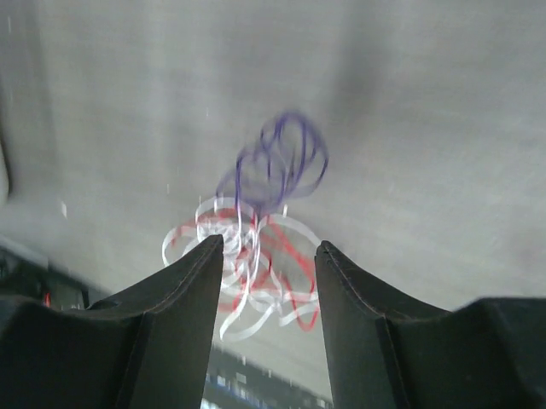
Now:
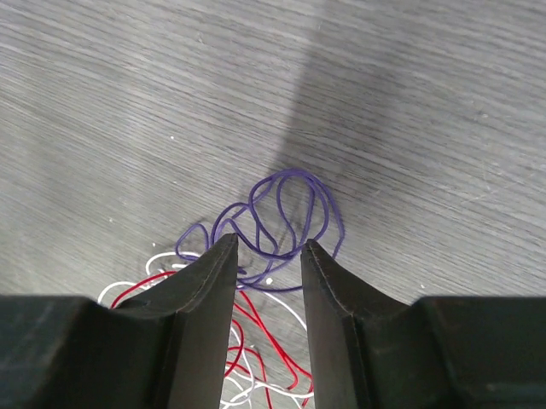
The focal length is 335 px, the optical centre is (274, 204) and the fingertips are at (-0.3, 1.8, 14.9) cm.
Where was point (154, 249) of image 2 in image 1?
[200, 202]
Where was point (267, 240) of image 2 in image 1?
[277, 173]
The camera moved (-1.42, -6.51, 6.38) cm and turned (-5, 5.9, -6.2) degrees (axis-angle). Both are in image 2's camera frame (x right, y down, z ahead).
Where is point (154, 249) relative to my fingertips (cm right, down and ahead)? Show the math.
Match in image 1: (200, 202)
Lens distortion: small
With the camera's turn undone = (200, 202) rotated by (5, -5.9, 6.2) degrees = (165, 162)
Shift in y = 162 - 249 = -87 px
Pixels from centre = 162 - 204 = -42 px
Depth = (focal length * move down - pixels from centre * move ahead) / shift = (335 * (-6.51) - (-42) * 6.38) / (-87) = (-2180.85 - (-267.96)) / (-87) = -1912.89 / (-87) = 22.0 cm
Right of the camera = (x - centre x) * depth / focal length = (154 - 274) * 22.0 / 335 = -7.9 cm
Down from the camera = (y - centre y) * depth / focal length = (249 - 204) * 22.0 / 335 = 3.0 cm
Offset = (right, down, depth) - fingertips = (-7.9, 3.0, 22.0) - (-0.3, 1.8, 14.9) = (-7.6, 1.2, 7.1) cm
If I closed now, would that point be between the fingertips? no
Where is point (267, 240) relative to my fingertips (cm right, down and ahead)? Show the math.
Match in image 1: (277, 173)
Lens distortion: small
With the camera's turn undone = (277, 173) rotated by (5, -5.9, 6.2) degrees = (247, 142)
Shift in y = 142 - 240 = -98 px
Pixels from centre = 142 - 204 = -62 px
Depth = (focal length * move down - pixels from centre * move ahead) / shift = (335 * (-6.51) - (-62) * 6.38) / (-98) = (-2180.85 - (-395.56)) / (-98) = -1785.29 / (-98) = 18.2 cm
Right of the camera = (x - centre x) * depth / focal length = (267 - 274) * 18.2 / 335 = -0.4 cm
Down from the camera = (y - centre y) * depth / focal length = (240 - 204) * 18.2 / 335 = 2.0 cm
Offset = (right, down, depth) - fingertips = (-0.4, 2.0, 18.2) - (-0.3, 1.8, 14.9) = (-0.1, 0.2, 3.3) cm
If I closed now, would that point be between the fingertips? no
